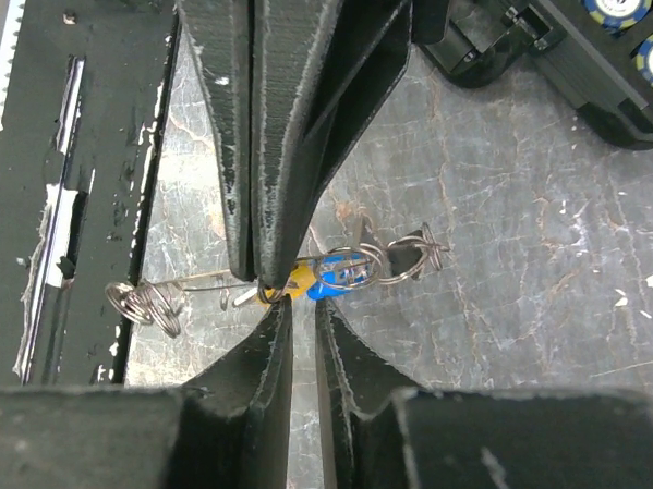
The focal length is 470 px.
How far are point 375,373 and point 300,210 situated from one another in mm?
50

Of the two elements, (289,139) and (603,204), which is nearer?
(289,139)

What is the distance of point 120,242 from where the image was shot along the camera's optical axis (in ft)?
1.071

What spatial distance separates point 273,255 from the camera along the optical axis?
0.374 ft

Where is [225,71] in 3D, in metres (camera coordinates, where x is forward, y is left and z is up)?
(0.097, 0.021, 0.036)

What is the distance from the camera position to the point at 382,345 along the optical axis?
31.9 cm

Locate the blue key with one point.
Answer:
[335, 274]

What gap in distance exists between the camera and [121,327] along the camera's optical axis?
0.319m

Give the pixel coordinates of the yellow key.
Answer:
(294, 281)

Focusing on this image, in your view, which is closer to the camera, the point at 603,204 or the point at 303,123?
the point at 303,123

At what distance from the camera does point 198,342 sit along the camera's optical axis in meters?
0.319

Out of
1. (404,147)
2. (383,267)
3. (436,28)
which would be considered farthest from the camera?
(404,147)

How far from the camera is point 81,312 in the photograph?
0.320 m

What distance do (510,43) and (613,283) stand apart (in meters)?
0.174

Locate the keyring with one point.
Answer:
(396, 256)

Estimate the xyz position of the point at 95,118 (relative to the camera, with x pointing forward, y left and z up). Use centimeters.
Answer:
(33.6, 16.8, 9.2)

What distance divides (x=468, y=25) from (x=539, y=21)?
5.9 centimetres

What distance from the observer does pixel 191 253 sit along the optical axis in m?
0.326

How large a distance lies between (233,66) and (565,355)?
307mm

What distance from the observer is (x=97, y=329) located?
319 mm
